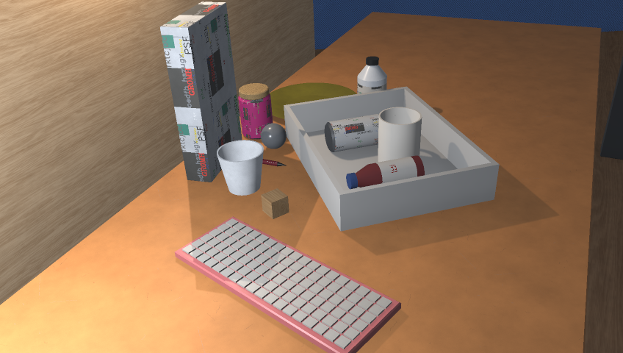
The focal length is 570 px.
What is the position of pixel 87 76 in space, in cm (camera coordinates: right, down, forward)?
(-50.5, -22.6, 129.1)

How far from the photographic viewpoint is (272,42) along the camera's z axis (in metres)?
2.062

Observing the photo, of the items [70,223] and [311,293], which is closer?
[311,293]

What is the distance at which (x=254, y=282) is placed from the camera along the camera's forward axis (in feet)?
2.850

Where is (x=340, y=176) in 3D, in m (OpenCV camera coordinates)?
(0.058, -0.001, 1.152)

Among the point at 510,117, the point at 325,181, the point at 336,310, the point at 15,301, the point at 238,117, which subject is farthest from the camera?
the point at 510,117

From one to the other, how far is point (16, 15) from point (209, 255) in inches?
24.33

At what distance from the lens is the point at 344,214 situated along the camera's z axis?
980 mm

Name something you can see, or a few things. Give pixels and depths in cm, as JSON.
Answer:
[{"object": "ball", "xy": [273, 136], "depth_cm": 123.5}, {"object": "cube", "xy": [275, 203], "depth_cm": 102.4}, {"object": "cup", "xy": [242, 171], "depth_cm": 107.3}, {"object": "jar", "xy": [254, 109], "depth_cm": 127.2}]

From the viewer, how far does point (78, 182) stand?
51.99 inches

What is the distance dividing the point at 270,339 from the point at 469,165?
54.1 cm

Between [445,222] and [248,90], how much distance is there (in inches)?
21.20

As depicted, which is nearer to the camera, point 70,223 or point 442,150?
point 442,150

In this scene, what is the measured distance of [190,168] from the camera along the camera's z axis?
1152 millimetres

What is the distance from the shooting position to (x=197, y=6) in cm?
111.9

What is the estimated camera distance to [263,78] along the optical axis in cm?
204.8

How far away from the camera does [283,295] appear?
84.2cm

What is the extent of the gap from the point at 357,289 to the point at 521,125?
0.695m
